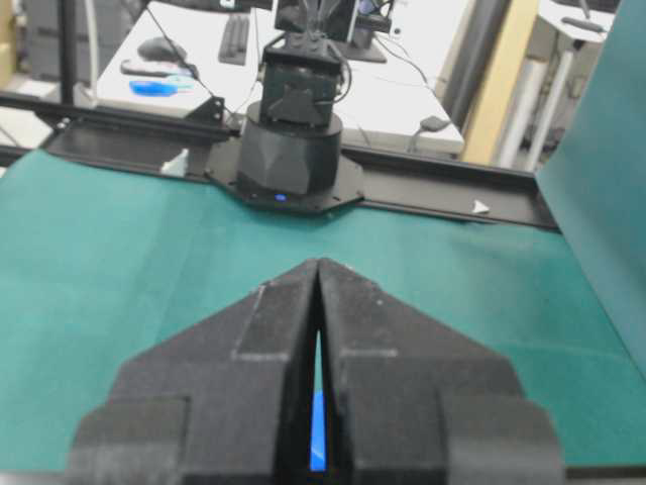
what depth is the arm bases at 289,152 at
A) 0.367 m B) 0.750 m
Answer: B
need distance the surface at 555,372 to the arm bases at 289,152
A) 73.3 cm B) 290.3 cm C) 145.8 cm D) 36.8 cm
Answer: D
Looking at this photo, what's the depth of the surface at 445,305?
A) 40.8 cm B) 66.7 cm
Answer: B
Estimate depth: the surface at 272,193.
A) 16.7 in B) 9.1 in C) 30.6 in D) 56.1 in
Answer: C
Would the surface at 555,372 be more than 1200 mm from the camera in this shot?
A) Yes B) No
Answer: B
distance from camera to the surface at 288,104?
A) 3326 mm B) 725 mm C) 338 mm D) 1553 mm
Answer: B
